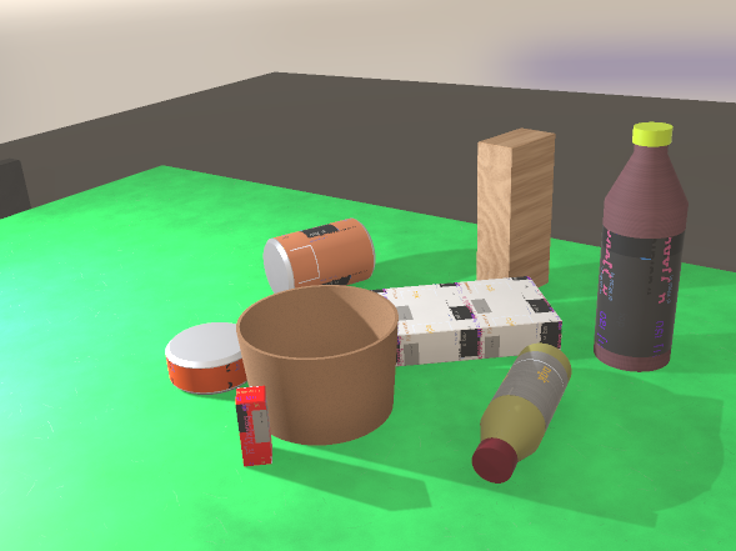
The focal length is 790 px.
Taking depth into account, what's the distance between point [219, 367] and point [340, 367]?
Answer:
14.8 centimetres
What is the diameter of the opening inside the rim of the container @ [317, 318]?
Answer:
13.0 centimetres
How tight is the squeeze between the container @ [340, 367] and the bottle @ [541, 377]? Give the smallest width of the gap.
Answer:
8.1 centimetres
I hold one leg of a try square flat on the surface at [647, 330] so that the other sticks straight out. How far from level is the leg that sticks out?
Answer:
0°
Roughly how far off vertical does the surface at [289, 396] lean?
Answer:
5°
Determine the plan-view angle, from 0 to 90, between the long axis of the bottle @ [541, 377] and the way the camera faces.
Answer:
27°
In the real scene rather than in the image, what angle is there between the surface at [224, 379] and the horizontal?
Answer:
90°
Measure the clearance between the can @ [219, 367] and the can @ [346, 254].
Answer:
9.8 centimetres
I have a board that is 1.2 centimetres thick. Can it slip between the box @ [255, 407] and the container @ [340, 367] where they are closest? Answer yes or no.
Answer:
No
